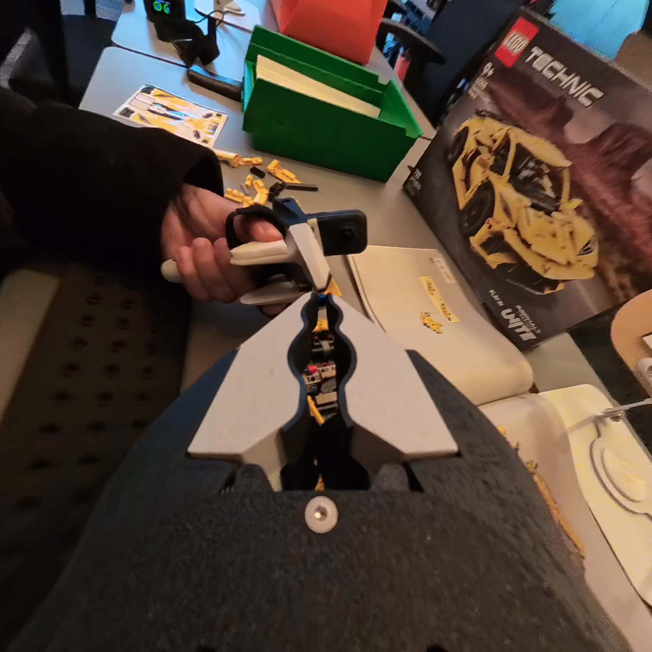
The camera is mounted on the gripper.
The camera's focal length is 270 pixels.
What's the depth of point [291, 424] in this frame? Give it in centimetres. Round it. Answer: The camera is 7cm from point [291, 424].
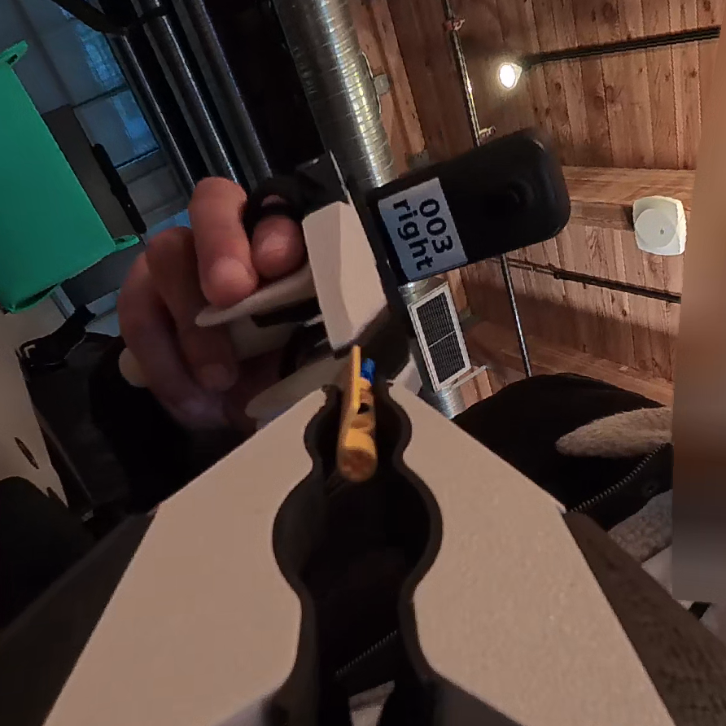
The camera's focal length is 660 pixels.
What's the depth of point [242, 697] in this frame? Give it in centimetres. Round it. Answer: The camera is 6cm from point [242, 697].
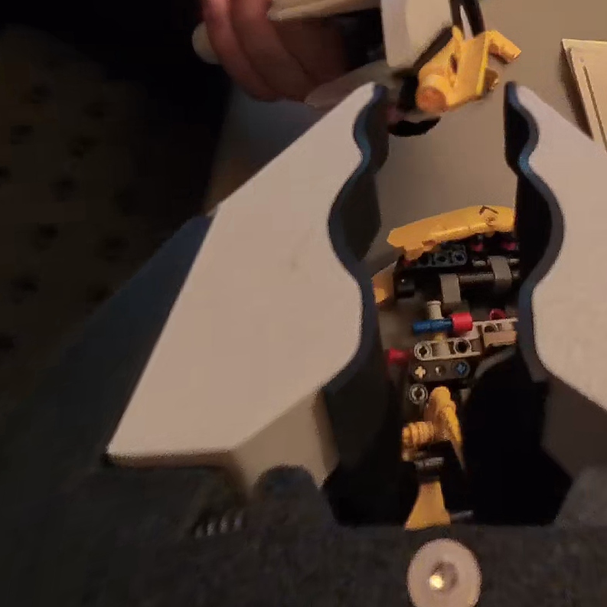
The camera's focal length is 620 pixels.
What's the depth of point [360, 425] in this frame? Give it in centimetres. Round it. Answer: The camera is 8cm from point [360, 425].
